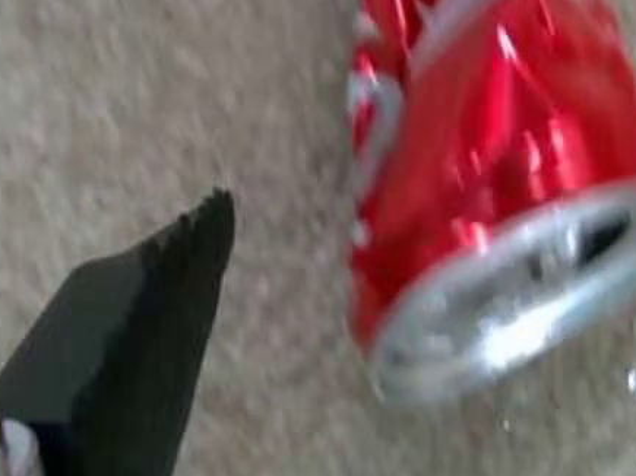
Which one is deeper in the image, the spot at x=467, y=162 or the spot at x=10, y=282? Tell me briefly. The spot at x=10, y=282, I'd say.
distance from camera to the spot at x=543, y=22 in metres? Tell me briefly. Depth: 0.090 m.
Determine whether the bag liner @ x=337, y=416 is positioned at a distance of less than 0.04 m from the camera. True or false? No bag liner in view, so I can't say.
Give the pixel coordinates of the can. x=496, y=146
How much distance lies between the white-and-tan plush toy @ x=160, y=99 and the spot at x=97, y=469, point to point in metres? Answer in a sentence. There isn't a white-and-tan plush toy in this view.
